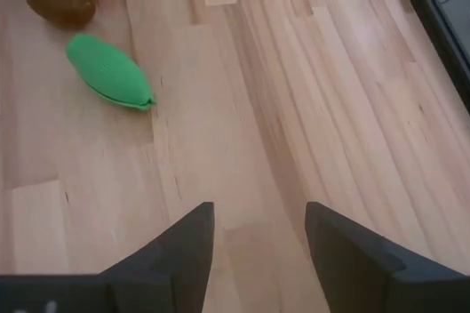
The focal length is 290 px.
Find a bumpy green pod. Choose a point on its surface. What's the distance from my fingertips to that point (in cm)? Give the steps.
Where the fingertips would meet: pixel (263, 211), depth ≈ 10.9 cm
Bumpy green pod: pixel (109, 72), depth ≈ 26.9 cm
Forward = object depth - fingertip depth = 26.9 - 10.9 = 16.0 cm
Right of the fingertips ≈ -12.8 cm
Down from the fingertips ≈ -10.3 cm
Distance = sqrt(forward^2 + right^2 + down^2) = sqrt(16.0^2 + (-12.8)^2 + (-10.3)^2) = 22.9 cm
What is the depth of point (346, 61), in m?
0.359
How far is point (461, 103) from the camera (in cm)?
36.6
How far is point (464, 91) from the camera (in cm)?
36.4
